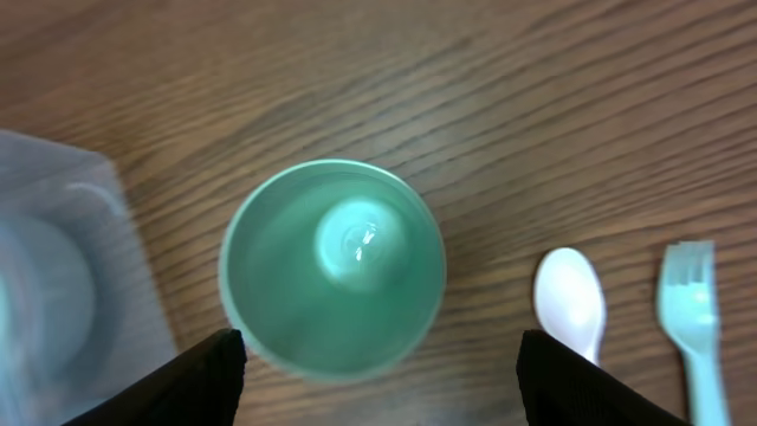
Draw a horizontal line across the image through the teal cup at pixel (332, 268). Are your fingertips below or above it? below
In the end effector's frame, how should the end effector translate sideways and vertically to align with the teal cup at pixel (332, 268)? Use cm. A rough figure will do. 2 centimeters to the left, 4 centimeters down
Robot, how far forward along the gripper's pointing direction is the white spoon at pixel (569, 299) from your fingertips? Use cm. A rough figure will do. 9 centimeters
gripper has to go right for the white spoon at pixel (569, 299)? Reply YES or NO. YES
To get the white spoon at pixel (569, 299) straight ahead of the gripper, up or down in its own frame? down
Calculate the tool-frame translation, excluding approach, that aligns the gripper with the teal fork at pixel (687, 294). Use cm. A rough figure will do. 16 centimeters to the right, 5 centimeters down
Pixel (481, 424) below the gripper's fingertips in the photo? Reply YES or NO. YES
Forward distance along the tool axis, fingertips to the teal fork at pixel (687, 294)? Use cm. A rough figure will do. 8 centimeters
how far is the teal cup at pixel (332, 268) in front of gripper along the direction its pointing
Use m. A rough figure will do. 0.10 meters
